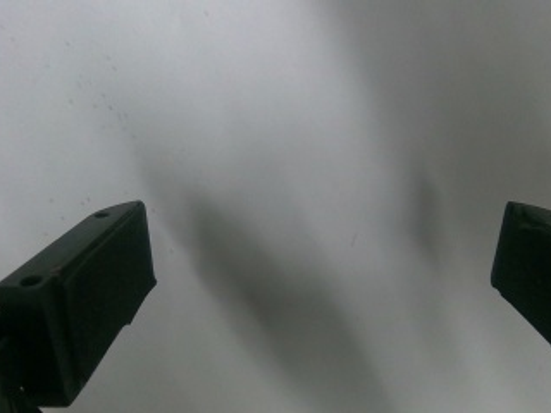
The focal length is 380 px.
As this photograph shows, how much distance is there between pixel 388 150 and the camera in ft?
0.357

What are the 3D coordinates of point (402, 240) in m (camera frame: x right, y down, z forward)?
(0.040, 0.011, 0.116)

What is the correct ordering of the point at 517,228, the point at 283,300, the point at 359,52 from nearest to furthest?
the point at 517,228 → the point at 359,52 → the point at 283,300

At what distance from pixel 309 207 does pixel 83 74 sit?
2.91 inches

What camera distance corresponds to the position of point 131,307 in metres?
0.084

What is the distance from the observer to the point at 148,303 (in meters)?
0.124

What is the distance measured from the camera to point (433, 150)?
0.108 metres

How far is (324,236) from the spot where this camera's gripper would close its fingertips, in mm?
6

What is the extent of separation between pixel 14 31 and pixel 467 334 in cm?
16.5

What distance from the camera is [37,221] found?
0.384ft

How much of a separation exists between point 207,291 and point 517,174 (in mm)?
103

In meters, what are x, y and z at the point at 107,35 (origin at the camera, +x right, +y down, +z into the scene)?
(-0.045, -0.046, 0.102)

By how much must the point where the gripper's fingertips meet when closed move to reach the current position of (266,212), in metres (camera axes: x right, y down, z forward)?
(-0.016, -0.005, 0.003)

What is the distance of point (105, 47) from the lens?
0.103 m

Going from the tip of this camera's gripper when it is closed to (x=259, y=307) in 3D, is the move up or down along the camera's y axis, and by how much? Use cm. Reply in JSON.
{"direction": "down", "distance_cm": 2.7}

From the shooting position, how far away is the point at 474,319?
123 millimetres

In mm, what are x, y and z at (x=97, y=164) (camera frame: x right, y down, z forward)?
(-52, -12, 112)

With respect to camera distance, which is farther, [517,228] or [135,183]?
[135,183]

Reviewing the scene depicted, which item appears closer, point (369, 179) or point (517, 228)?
point (517, 228)

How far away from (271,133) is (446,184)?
5.5 centimetres

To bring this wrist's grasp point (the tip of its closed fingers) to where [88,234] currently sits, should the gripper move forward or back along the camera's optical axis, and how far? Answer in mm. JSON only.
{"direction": "back", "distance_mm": 39}

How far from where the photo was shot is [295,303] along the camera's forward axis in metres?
0.123

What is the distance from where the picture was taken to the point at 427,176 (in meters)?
0.111

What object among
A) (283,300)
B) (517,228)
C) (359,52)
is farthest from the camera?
(283,300)

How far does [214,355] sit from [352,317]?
4.9 centimetres

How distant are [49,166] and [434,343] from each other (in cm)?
13.5

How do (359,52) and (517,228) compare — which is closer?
(517,228)
